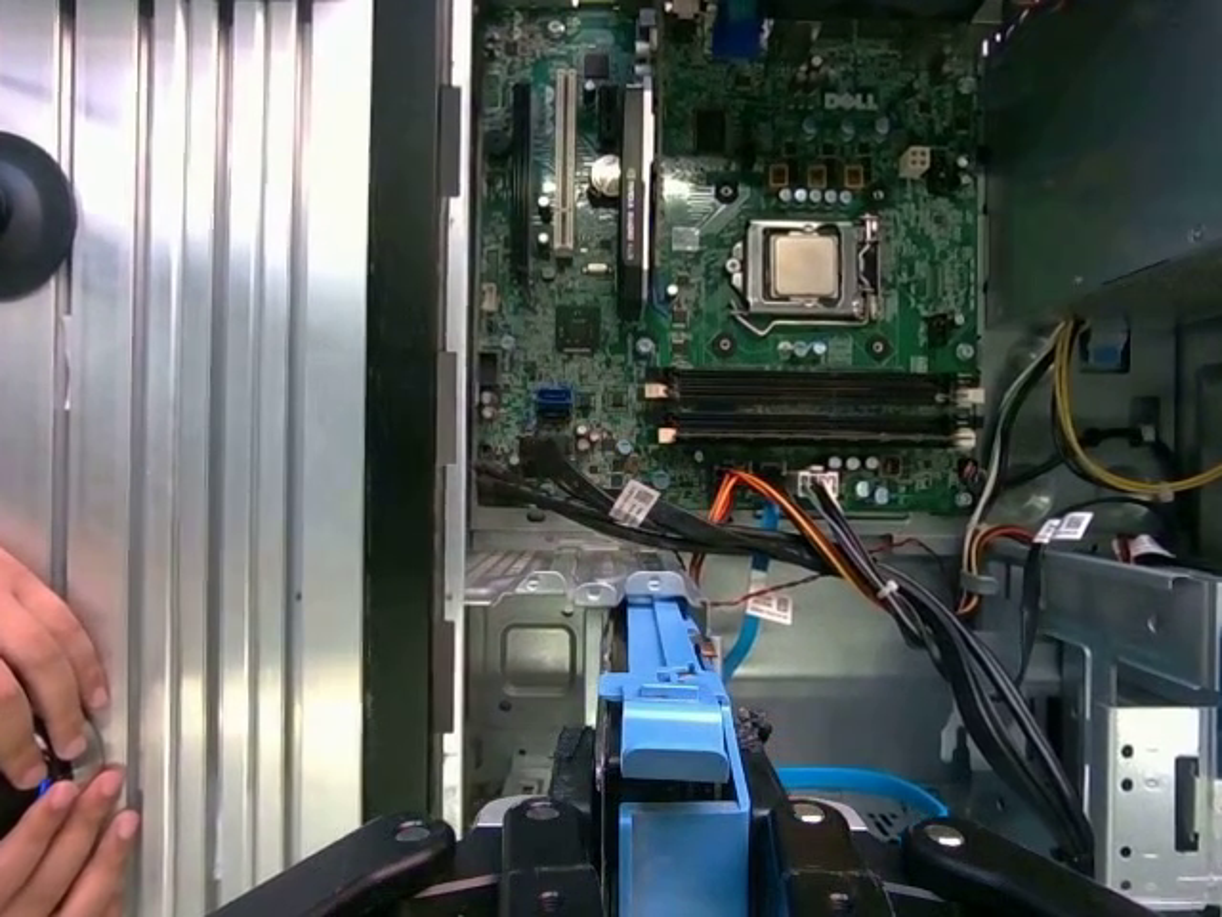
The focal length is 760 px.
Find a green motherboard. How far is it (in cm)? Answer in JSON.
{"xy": [804, 214], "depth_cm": 36.5}
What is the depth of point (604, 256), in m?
0.362
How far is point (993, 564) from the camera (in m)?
0.342
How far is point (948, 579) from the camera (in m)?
0.373
